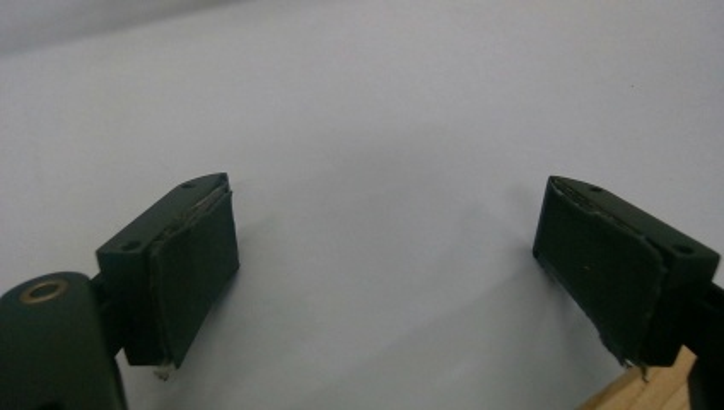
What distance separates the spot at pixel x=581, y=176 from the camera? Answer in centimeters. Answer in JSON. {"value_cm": 12.0}
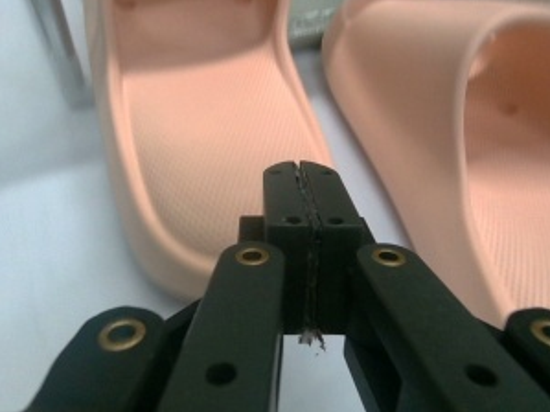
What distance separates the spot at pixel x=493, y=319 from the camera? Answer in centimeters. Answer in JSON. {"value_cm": 13.3}
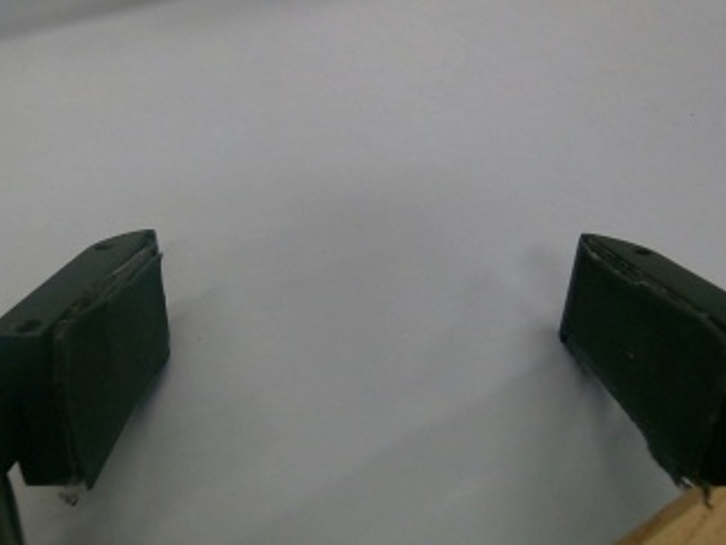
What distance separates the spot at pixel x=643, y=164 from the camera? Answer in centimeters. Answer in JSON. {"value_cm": 14.0}
